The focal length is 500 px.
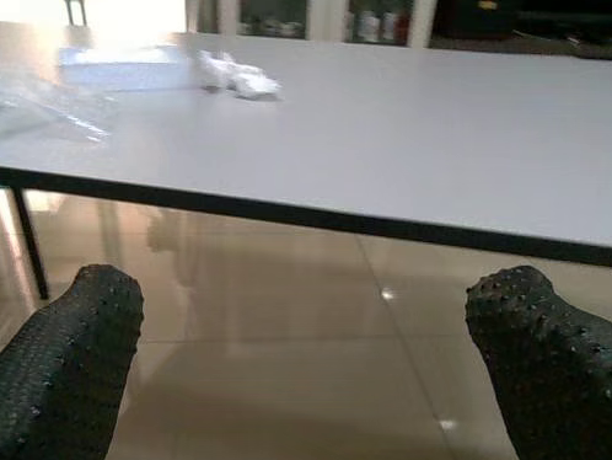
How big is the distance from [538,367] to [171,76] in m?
0.571

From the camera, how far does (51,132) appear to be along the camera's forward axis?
1.391 feet

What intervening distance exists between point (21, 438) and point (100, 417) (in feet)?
0.067

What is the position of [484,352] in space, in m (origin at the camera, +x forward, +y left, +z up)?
(0.100, -0.035, -0.024)

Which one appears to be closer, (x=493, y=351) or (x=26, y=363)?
(x=26, y=363)

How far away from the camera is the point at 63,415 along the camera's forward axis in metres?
0.064

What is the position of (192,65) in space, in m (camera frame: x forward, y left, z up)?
(0.596, 0.137, 0.196)

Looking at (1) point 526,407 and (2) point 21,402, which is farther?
(1) point 526,407

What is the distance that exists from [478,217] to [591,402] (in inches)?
10.84

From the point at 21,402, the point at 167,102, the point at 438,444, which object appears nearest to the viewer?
the point at 21,402

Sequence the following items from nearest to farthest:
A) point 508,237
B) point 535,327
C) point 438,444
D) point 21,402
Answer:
point 21,402 → point 535,327 → point 508,237 → point 438,444

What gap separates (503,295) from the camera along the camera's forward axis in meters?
0.092

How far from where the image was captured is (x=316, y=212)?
1.098 ft

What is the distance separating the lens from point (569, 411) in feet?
0.242

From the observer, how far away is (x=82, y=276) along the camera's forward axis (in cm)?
8.9

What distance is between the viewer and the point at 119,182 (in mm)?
353

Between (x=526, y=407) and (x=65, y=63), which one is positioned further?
(x=65, y=63)

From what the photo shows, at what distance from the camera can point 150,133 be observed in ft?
1.440

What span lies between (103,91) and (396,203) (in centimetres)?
38.2

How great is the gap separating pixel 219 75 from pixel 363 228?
341 millimetres

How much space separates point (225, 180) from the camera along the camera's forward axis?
363 mm

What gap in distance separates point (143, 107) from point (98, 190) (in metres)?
0.174

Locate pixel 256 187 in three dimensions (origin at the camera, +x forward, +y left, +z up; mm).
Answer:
(355, 36, 30)
